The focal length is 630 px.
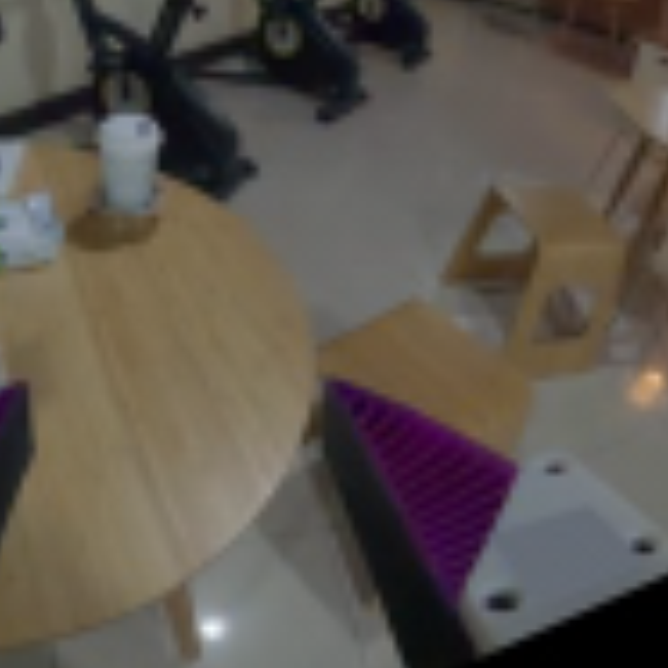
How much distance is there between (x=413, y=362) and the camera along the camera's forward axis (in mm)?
1322

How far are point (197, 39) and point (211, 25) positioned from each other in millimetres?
150

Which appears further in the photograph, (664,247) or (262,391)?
(664,247)

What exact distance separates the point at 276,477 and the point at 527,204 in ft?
5.21

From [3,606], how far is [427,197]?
271.8 cm

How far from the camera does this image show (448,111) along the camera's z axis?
3831 millimetres

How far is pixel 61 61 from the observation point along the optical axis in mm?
2618

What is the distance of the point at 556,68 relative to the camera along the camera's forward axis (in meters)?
5.15

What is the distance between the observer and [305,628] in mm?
1290

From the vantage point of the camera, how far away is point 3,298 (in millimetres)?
714

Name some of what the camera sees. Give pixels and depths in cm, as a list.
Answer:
- round wooden table [154, 420]: 64.3 cm

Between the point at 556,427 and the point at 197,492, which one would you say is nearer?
the point at 197,492

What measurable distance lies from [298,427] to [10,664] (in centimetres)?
92.0

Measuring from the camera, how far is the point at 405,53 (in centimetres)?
441.4

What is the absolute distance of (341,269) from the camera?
2.39m

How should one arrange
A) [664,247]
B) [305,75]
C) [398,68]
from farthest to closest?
[398,68]
[305,75]
[664,247]

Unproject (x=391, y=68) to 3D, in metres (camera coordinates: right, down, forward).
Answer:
(0.481, -1.906, 4.345)

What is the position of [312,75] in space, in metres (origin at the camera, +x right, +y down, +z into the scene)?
(-0.091, -1.460, 3.384)
